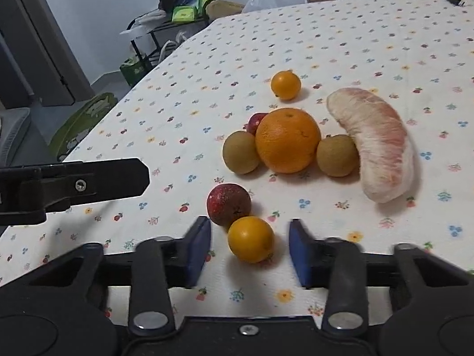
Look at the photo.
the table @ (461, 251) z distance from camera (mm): 136
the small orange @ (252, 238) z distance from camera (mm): 159
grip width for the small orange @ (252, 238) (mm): 24
